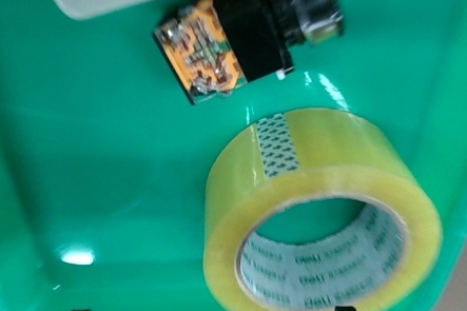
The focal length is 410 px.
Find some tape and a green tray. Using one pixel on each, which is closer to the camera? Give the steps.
Tape: at (312, 154), depth: about 17.2 cm
Green tray: at (56, 146), depth: about 19.9 cm
Depths: 17.2 < 19.9
Answer: tape
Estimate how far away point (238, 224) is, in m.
0.177
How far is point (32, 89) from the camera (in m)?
0.181
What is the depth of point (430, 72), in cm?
19.2
